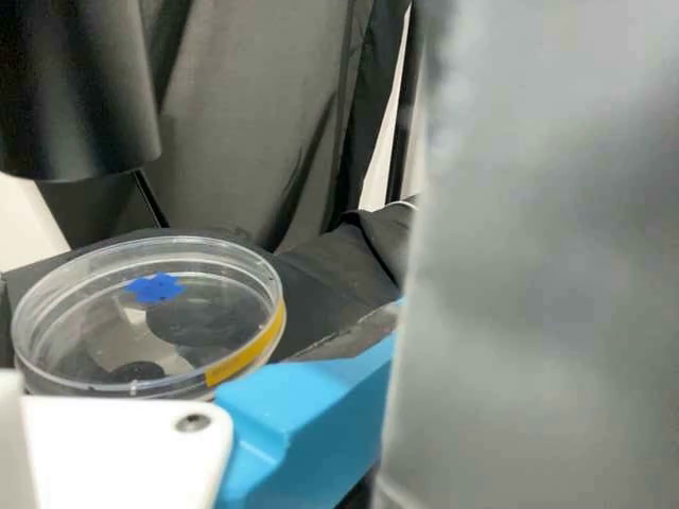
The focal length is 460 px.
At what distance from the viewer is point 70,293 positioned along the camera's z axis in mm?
197

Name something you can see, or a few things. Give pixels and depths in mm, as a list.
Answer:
- black cylinder [75,97]: 117 mm

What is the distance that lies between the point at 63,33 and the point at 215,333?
11.3cm

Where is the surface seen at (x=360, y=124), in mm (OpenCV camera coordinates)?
(34, -269, 957)

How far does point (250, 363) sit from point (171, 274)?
7.2 cm

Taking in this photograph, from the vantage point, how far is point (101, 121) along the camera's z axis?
122 millimetres

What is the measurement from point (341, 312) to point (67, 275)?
0.391 ft

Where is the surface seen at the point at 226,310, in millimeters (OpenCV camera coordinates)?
(-50, 24, 197)

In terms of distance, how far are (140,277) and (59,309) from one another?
34 millimetres

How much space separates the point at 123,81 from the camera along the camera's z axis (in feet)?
0.40

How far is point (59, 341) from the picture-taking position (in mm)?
176

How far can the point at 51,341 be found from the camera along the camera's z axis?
17.6 cm

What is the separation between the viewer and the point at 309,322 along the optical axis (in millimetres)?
196

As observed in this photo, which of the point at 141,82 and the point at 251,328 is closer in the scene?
the point at 141,82

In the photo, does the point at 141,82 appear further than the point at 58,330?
No

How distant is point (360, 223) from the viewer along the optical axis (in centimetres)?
72.1

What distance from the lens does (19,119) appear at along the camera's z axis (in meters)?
0.12
